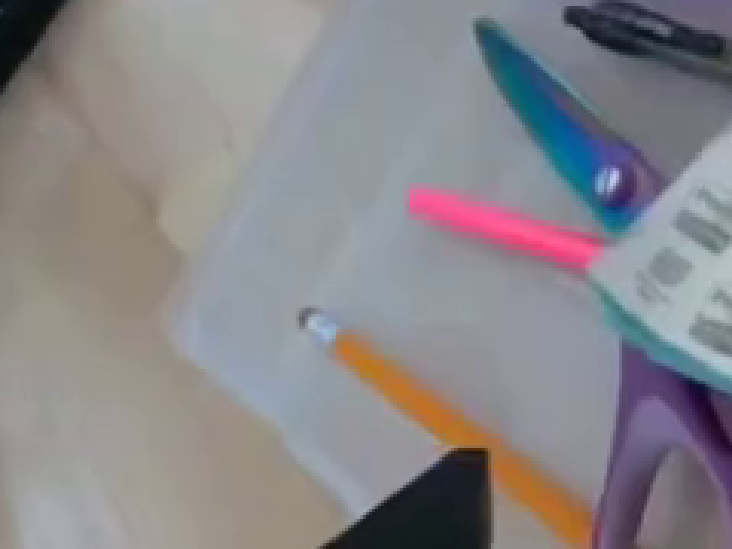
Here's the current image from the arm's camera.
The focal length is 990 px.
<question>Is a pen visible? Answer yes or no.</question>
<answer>yes</answer>
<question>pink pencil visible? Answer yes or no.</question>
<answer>yes</answer>
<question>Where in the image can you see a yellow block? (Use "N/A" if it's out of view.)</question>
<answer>N/A</answer>
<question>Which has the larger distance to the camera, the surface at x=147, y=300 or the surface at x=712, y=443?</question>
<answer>the surface at x=147, y=300</answer>
